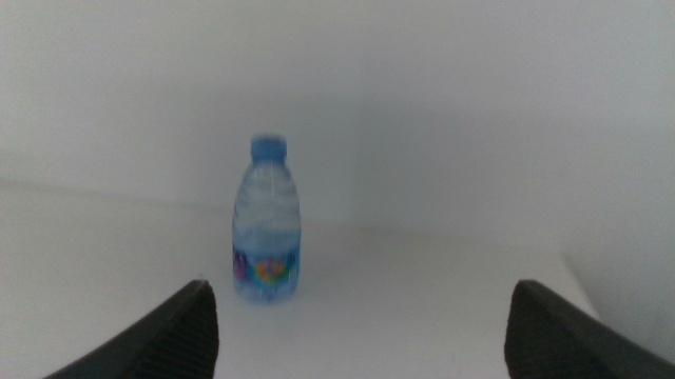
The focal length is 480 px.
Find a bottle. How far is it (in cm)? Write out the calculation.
Location: (267, 237)
Edges: (266, 136), (266, 302)
Size in pixels = 302 - 136 = 166 px
Real size ~ 16.2 cm
Distance from the camera = focal length * real size / size in pixels = 480 * 16.2 / 166 = 46.8 cm
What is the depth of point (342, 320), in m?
0.46
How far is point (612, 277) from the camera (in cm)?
63.1
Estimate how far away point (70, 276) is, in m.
0.48
